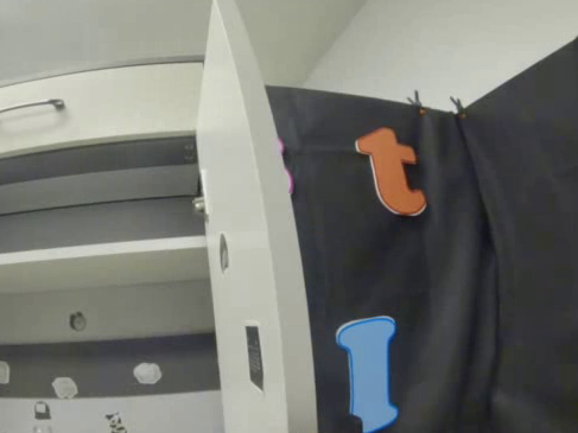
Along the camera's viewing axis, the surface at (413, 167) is 1.007 m out.
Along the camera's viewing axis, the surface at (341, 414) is 0.732 m out.
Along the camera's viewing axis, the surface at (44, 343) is 0.568 m out.
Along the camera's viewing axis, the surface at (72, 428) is 0.521 m out.
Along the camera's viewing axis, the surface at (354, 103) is 1.071 m out.
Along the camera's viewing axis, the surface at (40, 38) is 1.436 m out.
